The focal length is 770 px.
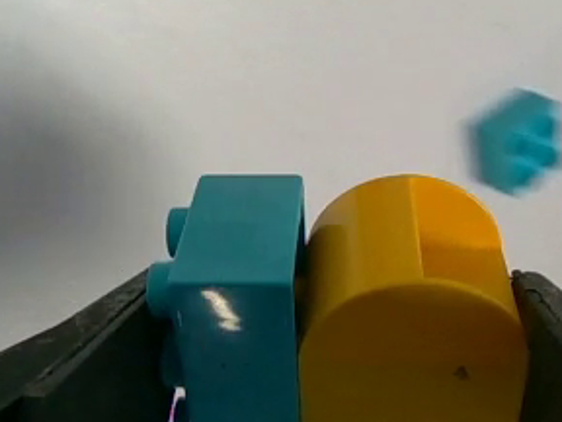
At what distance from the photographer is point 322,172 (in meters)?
0.279

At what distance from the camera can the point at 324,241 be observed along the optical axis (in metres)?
0.136

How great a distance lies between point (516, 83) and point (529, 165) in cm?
3.5

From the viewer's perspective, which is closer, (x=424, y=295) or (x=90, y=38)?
(x=424, y=295)

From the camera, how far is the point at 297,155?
0.884 ft

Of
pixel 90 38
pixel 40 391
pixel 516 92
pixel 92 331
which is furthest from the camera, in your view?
pixel 516 92

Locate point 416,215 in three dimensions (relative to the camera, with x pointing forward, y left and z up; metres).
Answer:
(0.130, -0.023, -0.001)

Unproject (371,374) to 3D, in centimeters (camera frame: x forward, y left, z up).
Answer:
(12.3, -1.5, -2.6)

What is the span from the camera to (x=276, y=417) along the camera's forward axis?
0.420 ft

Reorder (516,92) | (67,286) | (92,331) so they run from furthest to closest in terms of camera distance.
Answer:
(516,92) > (67,286) > (92,331)

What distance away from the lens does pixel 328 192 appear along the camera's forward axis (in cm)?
28.4

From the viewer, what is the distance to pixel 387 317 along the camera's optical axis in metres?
0.118

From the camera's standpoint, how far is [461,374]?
12.4 centimetres

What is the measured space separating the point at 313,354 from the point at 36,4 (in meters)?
0.131

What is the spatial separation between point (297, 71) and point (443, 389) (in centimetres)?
15.2

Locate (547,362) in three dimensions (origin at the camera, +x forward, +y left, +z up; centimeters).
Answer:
(11.1, -4.0, -2.3)

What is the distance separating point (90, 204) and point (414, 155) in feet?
0.419

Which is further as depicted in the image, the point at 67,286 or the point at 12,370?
the point at 67,286

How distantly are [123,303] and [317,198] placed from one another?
163 mm

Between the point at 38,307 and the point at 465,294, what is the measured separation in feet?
0.530

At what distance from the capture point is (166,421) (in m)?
0.139

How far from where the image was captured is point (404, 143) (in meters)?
0.294

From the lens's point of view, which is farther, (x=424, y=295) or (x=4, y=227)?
(x=4, y=227)
